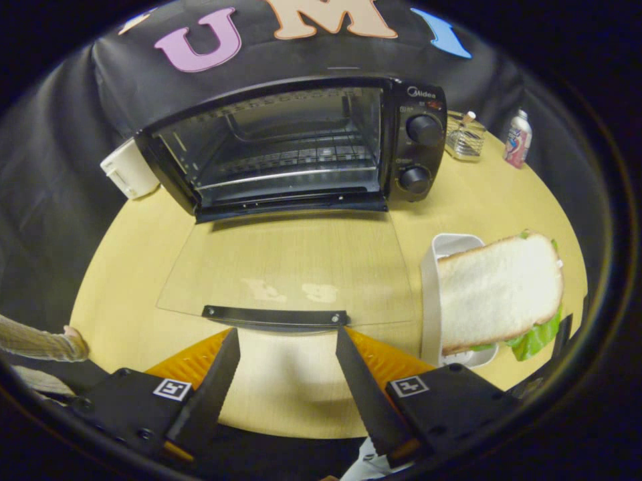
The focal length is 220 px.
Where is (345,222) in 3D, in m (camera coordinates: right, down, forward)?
(0.033, -0.027, 0.291)

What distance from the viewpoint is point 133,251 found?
0.303 m

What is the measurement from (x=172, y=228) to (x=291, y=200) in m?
0.229

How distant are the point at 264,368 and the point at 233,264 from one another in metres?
0.155

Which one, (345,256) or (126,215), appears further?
(126,215)

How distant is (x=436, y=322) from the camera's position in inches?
6.61

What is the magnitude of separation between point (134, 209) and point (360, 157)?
52.0 cm

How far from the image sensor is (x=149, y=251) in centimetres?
29.7

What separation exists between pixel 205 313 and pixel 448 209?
1.154ft

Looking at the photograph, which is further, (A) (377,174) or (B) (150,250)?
(B) (150,250)

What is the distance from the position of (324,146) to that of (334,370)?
36.3 centimetres

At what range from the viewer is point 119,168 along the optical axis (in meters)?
0.309

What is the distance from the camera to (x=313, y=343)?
0.202 meters

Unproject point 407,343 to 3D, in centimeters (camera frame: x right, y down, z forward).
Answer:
(9.4, 11.9, 19.2)

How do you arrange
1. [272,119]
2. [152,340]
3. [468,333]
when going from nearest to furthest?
[468,333], [152,340], [272,119]

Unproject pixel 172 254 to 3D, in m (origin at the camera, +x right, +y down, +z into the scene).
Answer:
(-0.232, 0.023, 0.288)

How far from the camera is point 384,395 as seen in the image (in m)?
0.064

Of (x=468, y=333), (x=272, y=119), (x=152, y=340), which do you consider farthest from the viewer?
(x=272, y=119)

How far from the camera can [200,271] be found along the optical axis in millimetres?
264

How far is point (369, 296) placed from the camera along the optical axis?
0.228 metres

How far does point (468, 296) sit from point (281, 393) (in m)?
0.228

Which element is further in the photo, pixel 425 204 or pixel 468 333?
pixel 425 204

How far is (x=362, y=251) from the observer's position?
263mm
